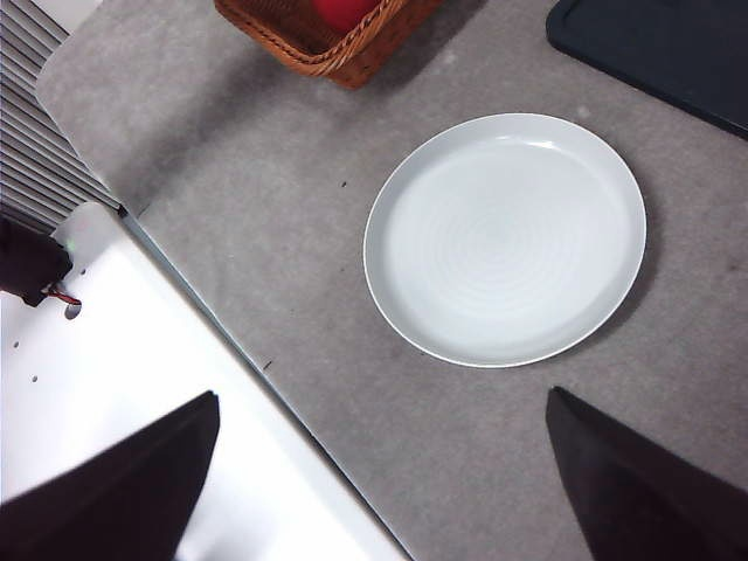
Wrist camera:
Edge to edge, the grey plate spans 7 inches.
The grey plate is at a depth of 14 inches.
